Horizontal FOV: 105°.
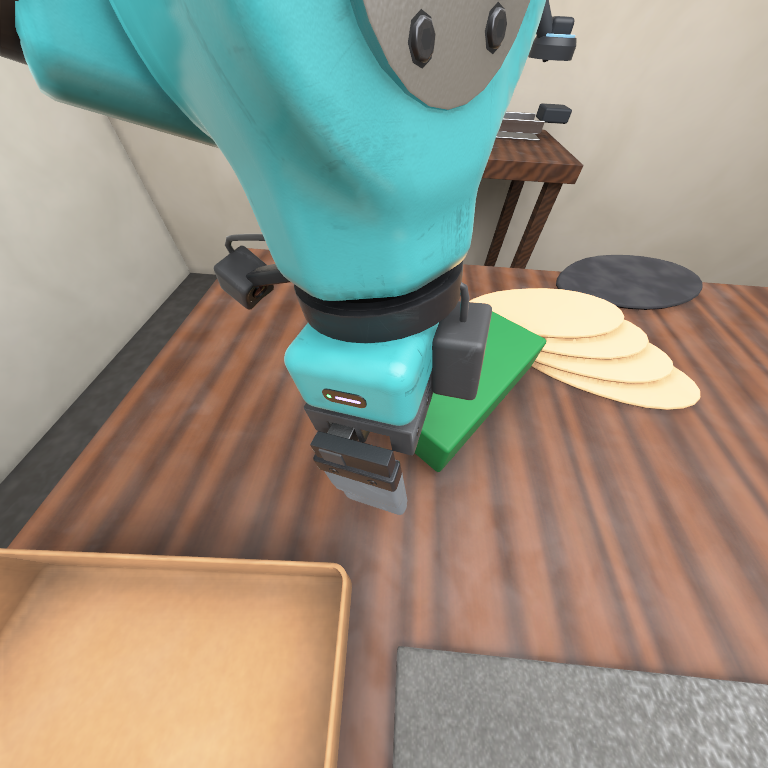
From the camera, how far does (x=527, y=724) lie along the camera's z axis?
182 mm

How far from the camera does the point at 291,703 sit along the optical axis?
0.610 feet

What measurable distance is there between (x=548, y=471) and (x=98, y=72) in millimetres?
367

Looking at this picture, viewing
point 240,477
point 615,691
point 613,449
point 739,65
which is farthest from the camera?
point 739,65

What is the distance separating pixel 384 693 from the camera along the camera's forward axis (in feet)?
0.631

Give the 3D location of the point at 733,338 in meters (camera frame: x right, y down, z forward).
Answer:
(0.516, -0.067, 0.428)

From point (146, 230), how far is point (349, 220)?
6.511ft

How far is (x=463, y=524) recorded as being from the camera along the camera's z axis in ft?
0.847

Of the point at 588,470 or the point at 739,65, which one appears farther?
the point at 739,65

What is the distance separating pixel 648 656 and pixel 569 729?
0.081 metres

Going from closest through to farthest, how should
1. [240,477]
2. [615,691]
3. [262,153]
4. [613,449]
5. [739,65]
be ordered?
[262,153]
[615,691]
[240,477]
[613,449]
[739,65]

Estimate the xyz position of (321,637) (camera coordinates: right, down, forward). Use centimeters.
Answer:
(-4.4, 18.0, 20.6)

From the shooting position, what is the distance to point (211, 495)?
266mm

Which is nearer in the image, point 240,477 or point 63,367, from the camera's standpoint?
point 240,477

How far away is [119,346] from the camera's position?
1382mm

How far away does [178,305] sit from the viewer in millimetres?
1611

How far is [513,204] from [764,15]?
80.9 cm

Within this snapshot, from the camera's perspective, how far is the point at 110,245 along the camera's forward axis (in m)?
1.298

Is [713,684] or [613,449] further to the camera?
[613,449]

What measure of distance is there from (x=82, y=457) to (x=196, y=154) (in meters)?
1.621

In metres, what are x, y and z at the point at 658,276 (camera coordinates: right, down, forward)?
(0.485, -0.190, 0.513)

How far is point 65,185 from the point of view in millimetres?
1108

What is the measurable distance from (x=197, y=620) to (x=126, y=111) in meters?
0.287
